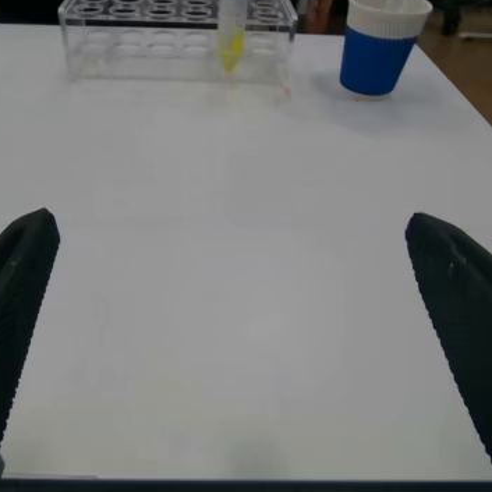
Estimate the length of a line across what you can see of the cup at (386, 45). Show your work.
True span: about 6.2 cm
Edge pixels: (346, 41), (412, 48)
Span in the image = sqrt((412 - 346)^2 + (48 - 41)^2) = 66 px
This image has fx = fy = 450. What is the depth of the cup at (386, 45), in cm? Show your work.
Depth = focal length * true span / span in the image = 450 * 6.2 / 66 = 42.3 cm
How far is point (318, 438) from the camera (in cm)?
22.3
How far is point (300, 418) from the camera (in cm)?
23.0
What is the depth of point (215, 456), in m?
0.216
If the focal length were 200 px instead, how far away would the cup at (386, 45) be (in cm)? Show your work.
Depth = focal length * true span / span in the image = 200 * 6.2 / 66 = 18.8 cm
